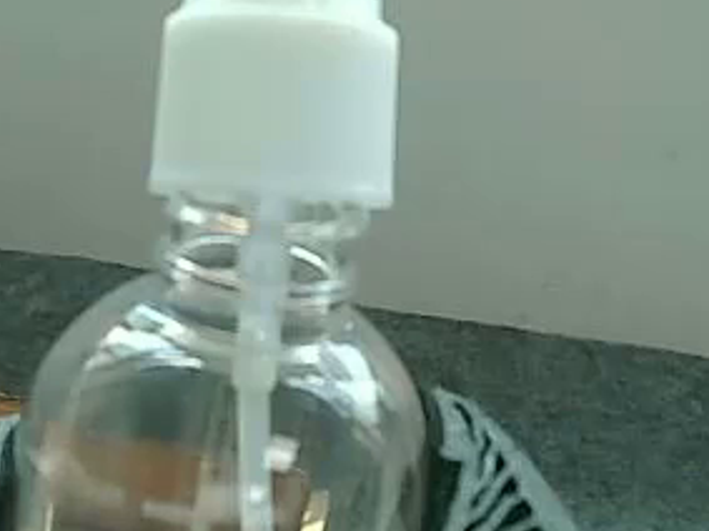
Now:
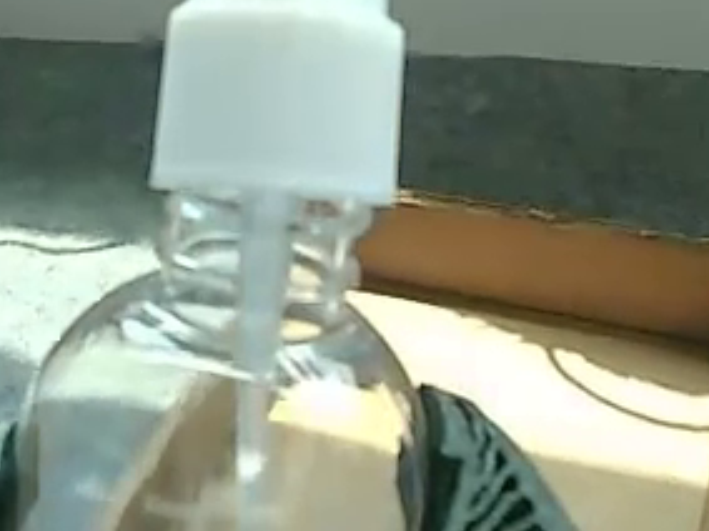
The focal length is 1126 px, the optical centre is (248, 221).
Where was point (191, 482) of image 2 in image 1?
moved
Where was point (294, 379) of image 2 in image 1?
moved
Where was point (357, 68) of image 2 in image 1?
moved
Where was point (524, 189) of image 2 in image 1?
hidden
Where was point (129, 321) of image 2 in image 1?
moved
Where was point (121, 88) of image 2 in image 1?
out of view
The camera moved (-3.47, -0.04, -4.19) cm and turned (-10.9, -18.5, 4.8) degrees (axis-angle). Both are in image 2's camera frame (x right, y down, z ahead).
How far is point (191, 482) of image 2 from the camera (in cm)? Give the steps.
Match in image 1: it moved, so can't triangulate
Estimated depth ≈ 10.8 cm
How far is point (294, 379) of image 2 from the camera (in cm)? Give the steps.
Match in image 1: it moved, so can't triangulate
Estimated depth ≈ 10.8 cm
